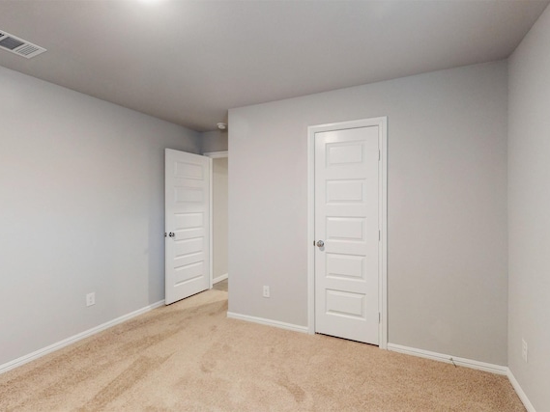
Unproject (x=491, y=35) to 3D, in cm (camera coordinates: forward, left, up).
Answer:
(187, -142, 112)

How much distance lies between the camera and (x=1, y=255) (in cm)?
239

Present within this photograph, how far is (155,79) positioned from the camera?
2612 mm

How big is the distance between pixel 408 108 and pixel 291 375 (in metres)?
2.43

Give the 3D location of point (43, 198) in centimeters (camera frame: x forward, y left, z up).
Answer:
(267, 208, 7)

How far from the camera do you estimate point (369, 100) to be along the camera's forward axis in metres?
2.69

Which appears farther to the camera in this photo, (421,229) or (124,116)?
(124,116)

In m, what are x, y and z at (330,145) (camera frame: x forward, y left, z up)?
(2.88, -0.55, 0.61)

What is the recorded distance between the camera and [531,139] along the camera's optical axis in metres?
1.80

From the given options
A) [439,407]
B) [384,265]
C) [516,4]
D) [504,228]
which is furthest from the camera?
[384,265]

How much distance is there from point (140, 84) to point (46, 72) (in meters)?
0.71

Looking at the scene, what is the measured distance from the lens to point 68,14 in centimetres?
171

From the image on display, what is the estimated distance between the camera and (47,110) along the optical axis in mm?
2706

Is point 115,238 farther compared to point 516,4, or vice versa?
point 115,238

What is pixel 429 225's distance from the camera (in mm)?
2451

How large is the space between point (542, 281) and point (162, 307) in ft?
12.4

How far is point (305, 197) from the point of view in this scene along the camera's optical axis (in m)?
3.00

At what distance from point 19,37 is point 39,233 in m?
1.58

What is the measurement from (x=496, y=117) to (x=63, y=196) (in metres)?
3.83

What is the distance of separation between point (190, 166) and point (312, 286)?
2.42 metres

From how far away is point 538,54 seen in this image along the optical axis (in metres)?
1.69

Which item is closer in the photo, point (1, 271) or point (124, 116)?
point (1, 271)

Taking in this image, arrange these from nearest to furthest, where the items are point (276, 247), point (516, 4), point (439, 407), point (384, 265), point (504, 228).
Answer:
point (516, 4)
point (439, 407)
point (504, 228)
point (384, 265)
point (276, 247)
